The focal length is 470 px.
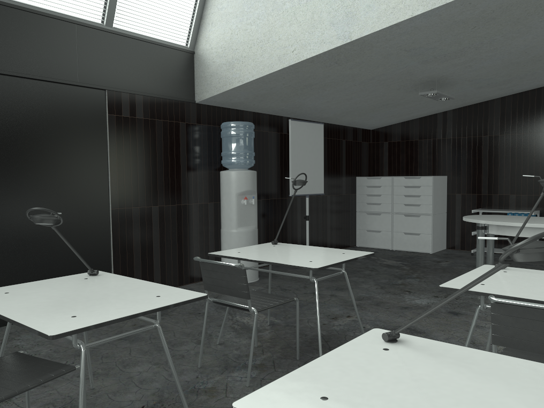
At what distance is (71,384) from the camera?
2717 millimetres

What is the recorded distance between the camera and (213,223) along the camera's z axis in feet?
17.9

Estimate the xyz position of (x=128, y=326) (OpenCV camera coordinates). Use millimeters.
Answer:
(-1134, 970, 3745)

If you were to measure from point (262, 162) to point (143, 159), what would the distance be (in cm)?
180

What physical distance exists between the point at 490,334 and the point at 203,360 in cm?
173

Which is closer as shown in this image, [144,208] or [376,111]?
[144,208]

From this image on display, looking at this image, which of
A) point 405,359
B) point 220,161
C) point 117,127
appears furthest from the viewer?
point 220,161

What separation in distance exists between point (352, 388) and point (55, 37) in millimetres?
3971

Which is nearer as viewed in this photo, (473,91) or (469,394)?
(469,394)

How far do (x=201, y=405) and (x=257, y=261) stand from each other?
88 cm

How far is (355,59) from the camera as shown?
446 cm

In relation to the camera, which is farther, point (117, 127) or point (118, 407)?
point (117, 127)

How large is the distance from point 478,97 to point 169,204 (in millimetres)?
4683

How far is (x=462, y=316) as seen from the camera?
3946 mm

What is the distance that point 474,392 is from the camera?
44.2 inches

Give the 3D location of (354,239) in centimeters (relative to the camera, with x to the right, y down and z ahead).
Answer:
(139, 60, 797)

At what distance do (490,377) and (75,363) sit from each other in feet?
8.58

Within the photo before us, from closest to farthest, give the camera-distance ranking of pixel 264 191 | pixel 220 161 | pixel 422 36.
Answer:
pixel 422 36 → pixel 220 161 → pixel 264 191

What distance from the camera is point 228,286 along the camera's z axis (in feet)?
8.95

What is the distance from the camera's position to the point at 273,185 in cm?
626

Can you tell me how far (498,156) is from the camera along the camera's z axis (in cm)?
700

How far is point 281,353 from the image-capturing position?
3155mm

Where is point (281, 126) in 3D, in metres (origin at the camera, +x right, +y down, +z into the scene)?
(0.13, -1.04, 6.37)
